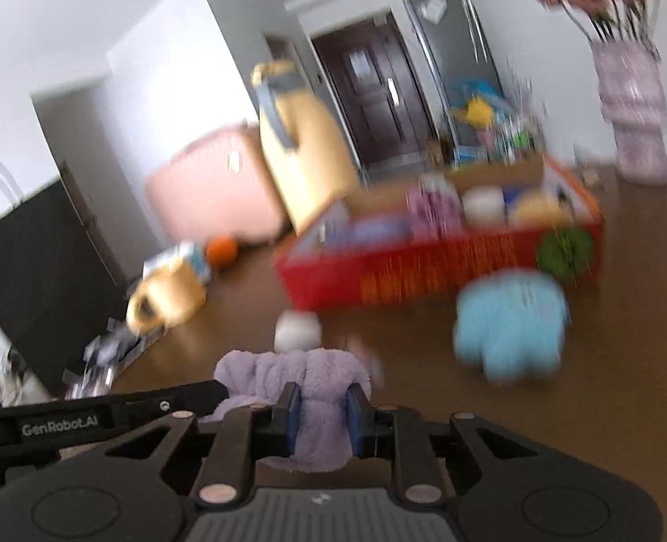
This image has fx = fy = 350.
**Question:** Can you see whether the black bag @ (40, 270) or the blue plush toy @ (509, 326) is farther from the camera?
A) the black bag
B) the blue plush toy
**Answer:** A

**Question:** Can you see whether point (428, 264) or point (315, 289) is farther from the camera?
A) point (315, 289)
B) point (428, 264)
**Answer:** A

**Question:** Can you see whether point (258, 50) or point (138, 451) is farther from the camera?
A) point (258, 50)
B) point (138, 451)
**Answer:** A

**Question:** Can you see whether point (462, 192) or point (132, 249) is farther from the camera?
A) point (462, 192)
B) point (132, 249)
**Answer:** B

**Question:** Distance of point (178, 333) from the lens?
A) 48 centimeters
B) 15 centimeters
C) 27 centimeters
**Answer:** A

